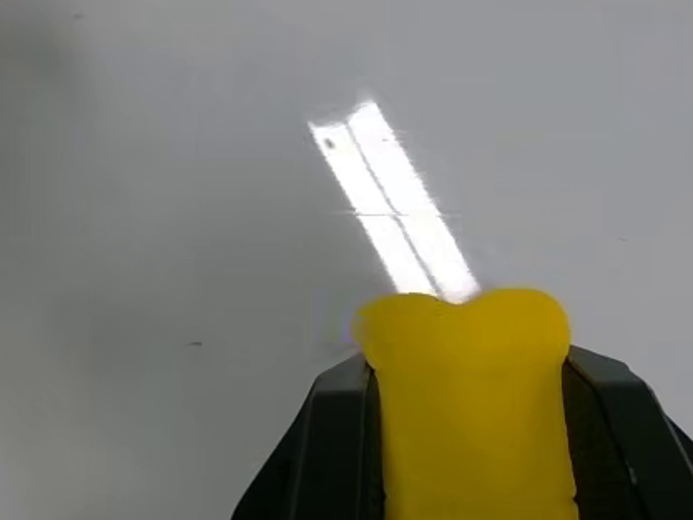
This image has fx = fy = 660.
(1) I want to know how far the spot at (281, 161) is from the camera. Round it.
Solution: 15 centimeters.
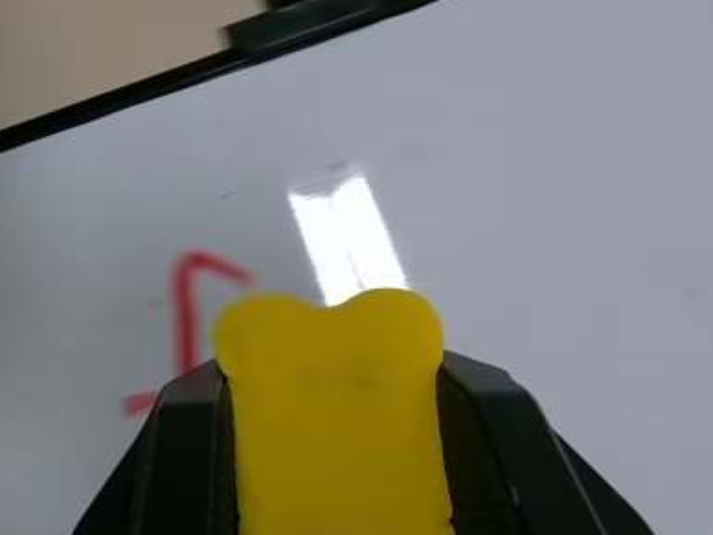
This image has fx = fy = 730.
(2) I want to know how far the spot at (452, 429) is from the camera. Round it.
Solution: 8 centimeters.
